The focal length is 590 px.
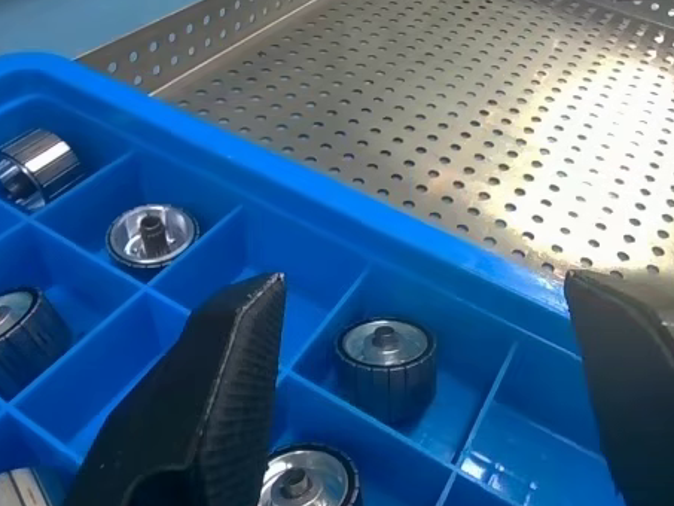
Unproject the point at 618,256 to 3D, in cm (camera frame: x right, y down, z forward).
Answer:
(13.7, 0.2, 27.9)

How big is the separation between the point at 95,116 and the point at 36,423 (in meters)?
0.128

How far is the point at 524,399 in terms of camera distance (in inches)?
7.96

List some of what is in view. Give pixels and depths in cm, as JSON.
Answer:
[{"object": "metal rollers", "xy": [387, 359], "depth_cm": 19.3}]

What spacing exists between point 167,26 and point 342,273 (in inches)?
8.46

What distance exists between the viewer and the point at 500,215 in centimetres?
29.3

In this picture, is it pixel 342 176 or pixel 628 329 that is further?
pixel 342 176

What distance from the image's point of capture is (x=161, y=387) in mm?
72

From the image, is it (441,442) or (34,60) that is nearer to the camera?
(441,442)

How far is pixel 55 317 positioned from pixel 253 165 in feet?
0.282

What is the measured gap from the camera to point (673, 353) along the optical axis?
7.1cm

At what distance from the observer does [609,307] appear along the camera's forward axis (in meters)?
0.084

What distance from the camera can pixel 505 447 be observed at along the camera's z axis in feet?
0.645

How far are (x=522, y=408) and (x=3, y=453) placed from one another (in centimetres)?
16.2

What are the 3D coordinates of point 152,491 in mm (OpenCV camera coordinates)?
(-19, 25, 62)

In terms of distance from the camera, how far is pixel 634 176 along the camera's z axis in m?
0.324

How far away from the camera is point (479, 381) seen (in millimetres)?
208

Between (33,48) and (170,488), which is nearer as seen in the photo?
(170,488)
